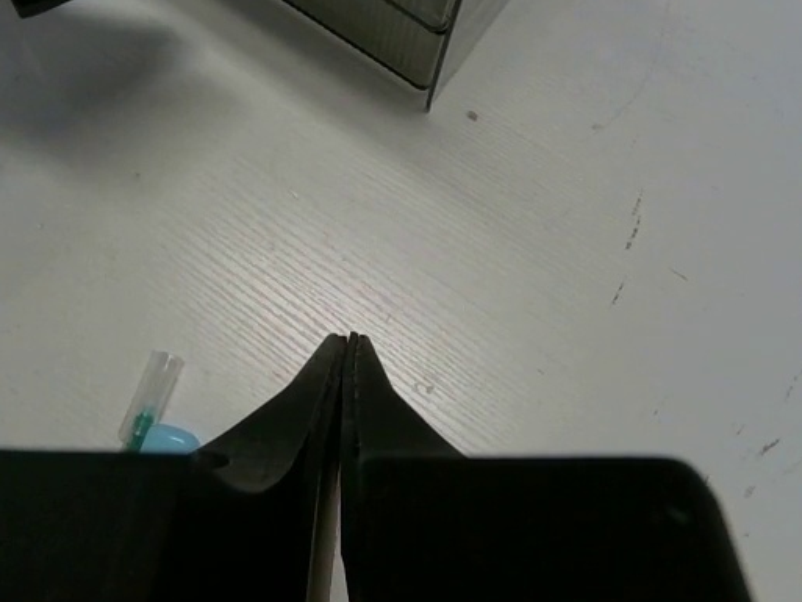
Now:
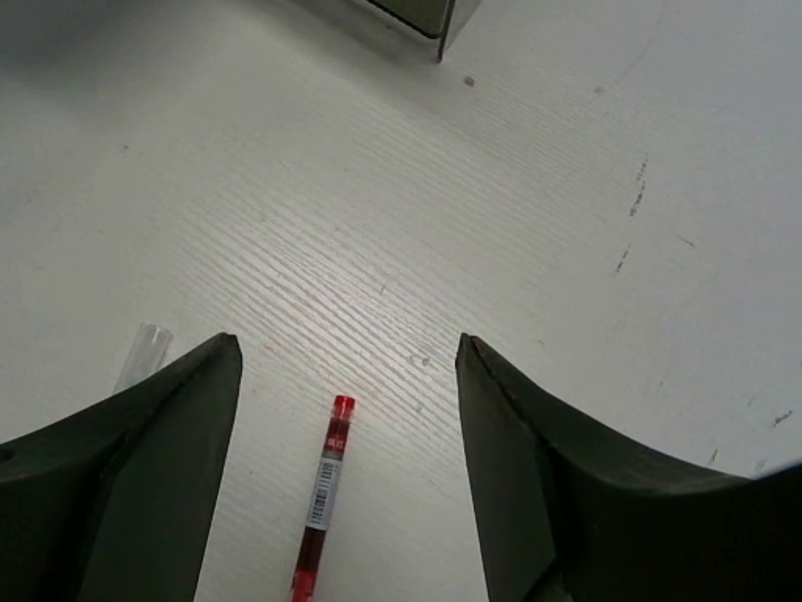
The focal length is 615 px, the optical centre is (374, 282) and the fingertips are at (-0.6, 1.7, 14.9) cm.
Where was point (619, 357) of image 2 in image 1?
[616, 386]
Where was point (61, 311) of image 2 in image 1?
[74, 337]
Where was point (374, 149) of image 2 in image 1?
[380, 182]
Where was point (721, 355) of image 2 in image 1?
[712, 385]
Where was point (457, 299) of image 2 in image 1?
[460, 328]
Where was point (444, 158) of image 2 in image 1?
[448, 191]
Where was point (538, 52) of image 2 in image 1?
[536, 90]
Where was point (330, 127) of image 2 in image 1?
[337, 160]
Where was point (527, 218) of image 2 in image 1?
[528, 250]
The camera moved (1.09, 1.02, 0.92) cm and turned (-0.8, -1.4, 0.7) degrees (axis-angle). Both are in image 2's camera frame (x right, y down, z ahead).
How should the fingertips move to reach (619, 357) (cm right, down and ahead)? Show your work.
Match in image 1: (616, 386)
Lens distortion: small
Without the rotation = (616, 386) rotated by (0.8, 1.4, -0.7) degrees = (634, 375)
Parallax in y = 375 − 357 = 18 px
Pixels from centre = 375 − 282 = 93 px
Depth = (focal length × move down − pixels from centre × move ahead) ÷ parallax = (615 × 1.02 − 93 × 0.92) ÷ 18 = (627.3 − 85.56) ÷ 18 = 541.74 ÷ 18 = 30.1 cm
Right of the camera = (x − centre x) × depth ÷ focal length = (619 − 374) × 30.1 ÷ 615 = 12.0 cm
Down from the camera = (y − centre y) × depth ÷ focal length = (357 − 282) × 30.1 ÷ 615 = 3.7 cm
Offset = (right, down, depth) − fingertips = (12.0, 3.7, 30.1) − (-0.6, 1.7, 14.9) = (12.6, 2.0, 15.2) cm
Is that point where the fingertips would close? no
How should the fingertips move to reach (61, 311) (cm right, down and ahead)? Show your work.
Match in image 1: (74, 337)
Lens distortion: small
Without the rotation = (74, 337) rotated by (0.8, 1.4, -0.7) degrees = (93, 331)
Parallax in x = 93 − 61 = 32 px
Pixels from centre = 93 − 374 = -281 px
Depth = (focal length × move right − pixels from centre × move ahead) ÷ parallax = (615 × 1.09 − (-281) × 0.92) ÷ 32 = (670.35 − (-258.52)) ÷ 32 = 928.87 ÷ 32 = 29.0 cm
Right of the camera = (x − centre x) × depth ÷ focal length = (61 − 374) × 29.0 ÷ 615 = -14.8 cm
Down from the camera = (y − centre y) × depth ÷ focal length = (311 − 282) × 29.0 ÷ 615 = 1.4 cm
Offset = (right, down, depth) − fingertips = (-14.8, 1.4, 29.0) − (-0.6, 1.7, 14.9) = (-14.2, -0.3, 14.1) cm
Is that point where the fingertips would close? no
